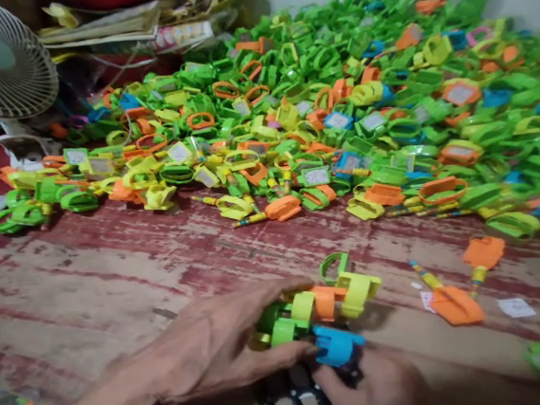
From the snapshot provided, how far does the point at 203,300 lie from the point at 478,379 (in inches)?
11.70

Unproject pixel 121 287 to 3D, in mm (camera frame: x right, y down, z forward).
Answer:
(-193, 147, 358)

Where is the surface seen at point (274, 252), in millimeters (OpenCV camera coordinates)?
(6, 97, 415)

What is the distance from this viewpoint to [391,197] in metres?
0.471

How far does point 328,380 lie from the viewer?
218 millimetres

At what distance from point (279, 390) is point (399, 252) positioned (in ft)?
0.928

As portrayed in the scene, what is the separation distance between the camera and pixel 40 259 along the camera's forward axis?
0.396 m

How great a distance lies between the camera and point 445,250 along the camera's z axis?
0.430m

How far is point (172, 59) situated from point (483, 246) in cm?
87.7

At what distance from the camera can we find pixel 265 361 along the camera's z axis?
0.578ft

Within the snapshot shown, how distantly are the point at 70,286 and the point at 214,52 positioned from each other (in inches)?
29.95

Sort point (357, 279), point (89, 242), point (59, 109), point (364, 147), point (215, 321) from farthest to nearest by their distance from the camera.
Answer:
point (59, 109) → point (364, 147) → point (89, 242) → point (357, 279) → point (215, 321)

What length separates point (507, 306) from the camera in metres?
0.351

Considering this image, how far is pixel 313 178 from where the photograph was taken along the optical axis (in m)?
0.494

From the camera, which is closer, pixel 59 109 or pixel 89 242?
pixel 89 242

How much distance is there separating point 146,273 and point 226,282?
0.365ft

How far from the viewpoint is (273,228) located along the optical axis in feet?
1.503

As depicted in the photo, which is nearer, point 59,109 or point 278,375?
point 278,375

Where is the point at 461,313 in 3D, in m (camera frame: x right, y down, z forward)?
(0.209, 0.161, 0.314)

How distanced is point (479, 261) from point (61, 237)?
0.598m

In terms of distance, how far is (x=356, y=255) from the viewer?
1.367ft

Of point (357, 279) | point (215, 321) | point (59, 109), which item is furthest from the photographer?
point (59, 109)
